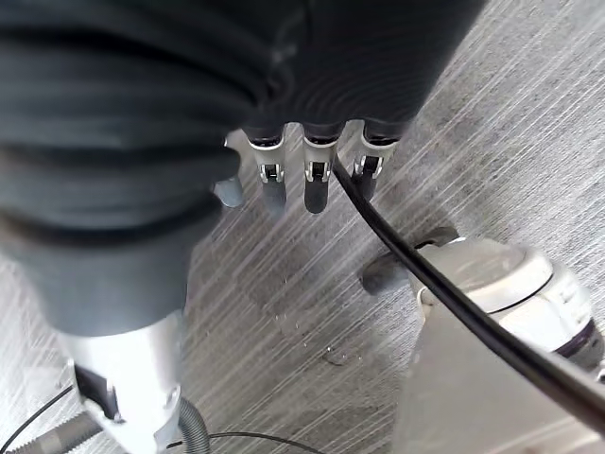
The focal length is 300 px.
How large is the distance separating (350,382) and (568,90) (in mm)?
596

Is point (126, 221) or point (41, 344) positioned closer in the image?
point (126, 221)

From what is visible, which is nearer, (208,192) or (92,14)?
(92,14)

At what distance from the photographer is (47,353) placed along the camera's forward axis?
93.3 cm

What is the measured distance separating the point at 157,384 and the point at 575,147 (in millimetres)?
590

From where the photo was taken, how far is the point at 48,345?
36.36 inches

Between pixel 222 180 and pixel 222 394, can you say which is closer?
pixel 222 180

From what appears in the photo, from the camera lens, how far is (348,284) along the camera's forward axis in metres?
0.567

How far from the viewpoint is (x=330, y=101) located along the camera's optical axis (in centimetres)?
7.8

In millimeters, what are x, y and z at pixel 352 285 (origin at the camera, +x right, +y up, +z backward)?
(123, -80, -565)

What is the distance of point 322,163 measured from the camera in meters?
0.168

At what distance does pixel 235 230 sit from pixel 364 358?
1.196ft

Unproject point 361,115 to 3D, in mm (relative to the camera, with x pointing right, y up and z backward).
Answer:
(23, 39, -91)

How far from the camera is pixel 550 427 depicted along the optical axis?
11.9 cm

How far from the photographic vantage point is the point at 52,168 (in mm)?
44

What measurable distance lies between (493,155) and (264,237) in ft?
1.354

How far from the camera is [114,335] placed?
0.208ft

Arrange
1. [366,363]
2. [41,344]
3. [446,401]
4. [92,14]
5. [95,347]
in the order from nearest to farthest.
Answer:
1. [92,14]
2. [95,347]
3. [446,401]
4. [366,363]
5. [41,344]

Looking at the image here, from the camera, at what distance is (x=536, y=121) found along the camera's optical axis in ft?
1.413

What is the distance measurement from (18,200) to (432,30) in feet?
0.269

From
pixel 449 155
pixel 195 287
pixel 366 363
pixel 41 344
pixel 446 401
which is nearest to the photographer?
pixel 446 401

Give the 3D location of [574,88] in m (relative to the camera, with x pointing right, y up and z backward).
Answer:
(0.402, 0.218, -0.409)

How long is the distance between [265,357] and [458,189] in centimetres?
50.1
